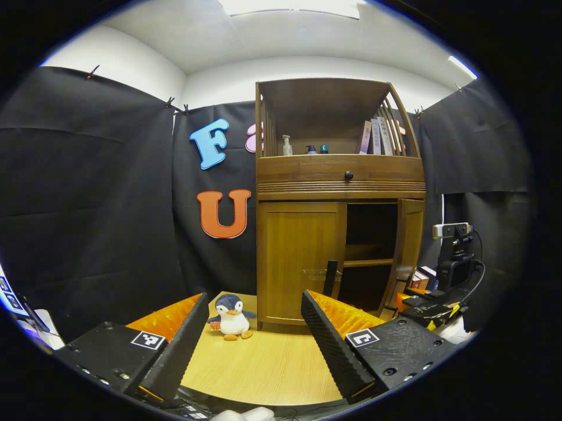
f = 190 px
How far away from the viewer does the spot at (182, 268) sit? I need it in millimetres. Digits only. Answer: 956
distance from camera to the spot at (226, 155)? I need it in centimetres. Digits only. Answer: 98.5
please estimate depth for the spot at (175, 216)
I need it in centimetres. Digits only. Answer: 95.4
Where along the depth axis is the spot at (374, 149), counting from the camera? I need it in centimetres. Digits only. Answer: 66.8
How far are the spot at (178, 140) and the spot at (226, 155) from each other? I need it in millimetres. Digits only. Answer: 344
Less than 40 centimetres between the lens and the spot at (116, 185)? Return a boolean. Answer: False
